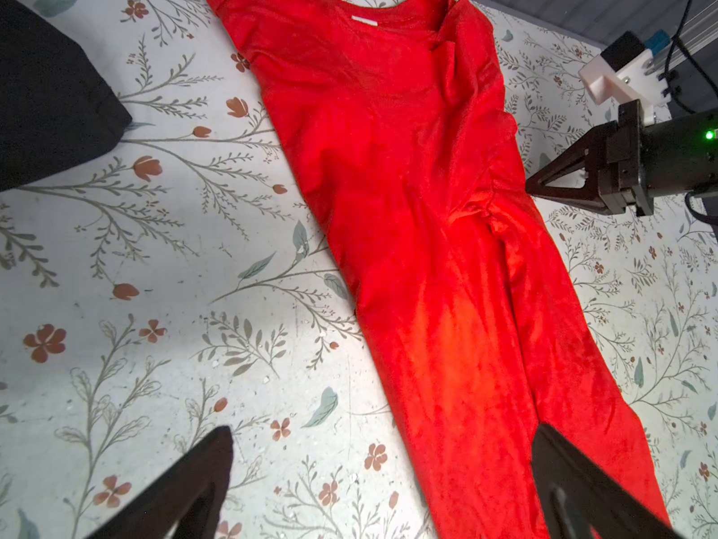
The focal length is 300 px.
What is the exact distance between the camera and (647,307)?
0.35 meters

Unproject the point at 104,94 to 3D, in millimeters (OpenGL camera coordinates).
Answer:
(-147, 95, -187)

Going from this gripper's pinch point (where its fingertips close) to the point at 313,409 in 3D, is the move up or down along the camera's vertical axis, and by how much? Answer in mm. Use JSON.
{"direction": "down", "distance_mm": 36}

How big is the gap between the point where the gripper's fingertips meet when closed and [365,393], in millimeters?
129

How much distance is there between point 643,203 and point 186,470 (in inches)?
13.56

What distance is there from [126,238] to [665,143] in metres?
0.39

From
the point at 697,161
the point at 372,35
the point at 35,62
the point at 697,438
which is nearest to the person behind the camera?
the point at 35,62

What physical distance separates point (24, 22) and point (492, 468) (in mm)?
379

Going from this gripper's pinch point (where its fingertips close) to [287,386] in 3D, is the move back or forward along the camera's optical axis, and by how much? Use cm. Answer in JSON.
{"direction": "forward", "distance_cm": 10.8}

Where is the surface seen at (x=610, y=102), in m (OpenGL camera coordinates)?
(0.388, 0.240, -0.435)

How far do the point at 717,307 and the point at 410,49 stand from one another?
0.56 m

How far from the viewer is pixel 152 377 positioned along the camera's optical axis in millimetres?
179

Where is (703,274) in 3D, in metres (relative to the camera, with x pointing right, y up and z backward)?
(0.525, -0.007, -0.420)

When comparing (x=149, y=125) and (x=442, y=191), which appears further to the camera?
(x=442, y=191)

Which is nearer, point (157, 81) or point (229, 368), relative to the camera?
point (229, 368)

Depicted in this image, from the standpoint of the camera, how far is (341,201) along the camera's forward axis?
228mm

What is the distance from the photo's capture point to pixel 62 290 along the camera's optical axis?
0.18 metres

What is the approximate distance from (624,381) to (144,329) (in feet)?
1.46

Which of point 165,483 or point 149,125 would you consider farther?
point 149,125

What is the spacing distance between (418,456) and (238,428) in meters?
0.12

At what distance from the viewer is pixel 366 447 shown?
21.0 centimetres

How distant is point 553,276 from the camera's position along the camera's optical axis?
11.46 inches

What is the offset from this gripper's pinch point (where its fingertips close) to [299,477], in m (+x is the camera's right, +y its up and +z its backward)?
(-0.042, -0.070, -0.098)

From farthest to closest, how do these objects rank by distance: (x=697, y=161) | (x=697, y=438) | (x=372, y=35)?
(x=697, y=438) → (x=372, y=35) → (x=697, y=161)

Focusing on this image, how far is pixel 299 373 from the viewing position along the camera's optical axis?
206 mm

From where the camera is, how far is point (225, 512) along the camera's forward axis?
0.18m

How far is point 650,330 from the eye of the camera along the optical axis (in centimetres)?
34.7
